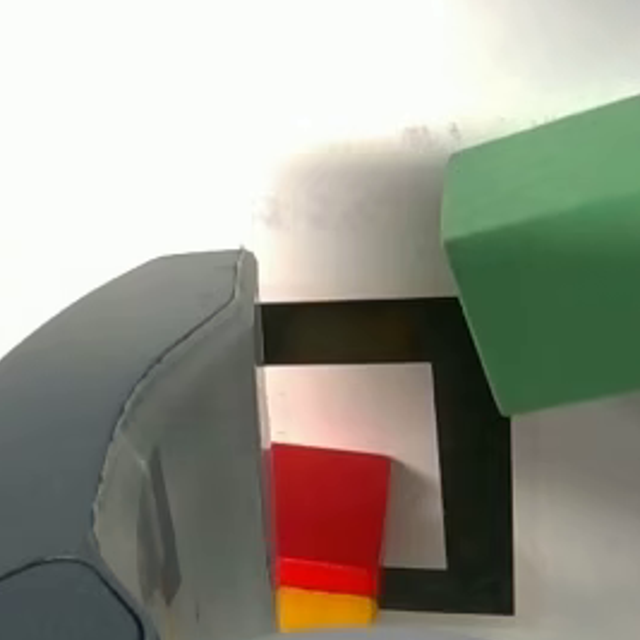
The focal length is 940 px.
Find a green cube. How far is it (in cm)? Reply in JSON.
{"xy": [569, 238], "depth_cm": 15.8}
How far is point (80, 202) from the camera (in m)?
0.22
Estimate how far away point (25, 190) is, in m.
0.22
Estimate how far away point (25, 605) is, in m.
0.07
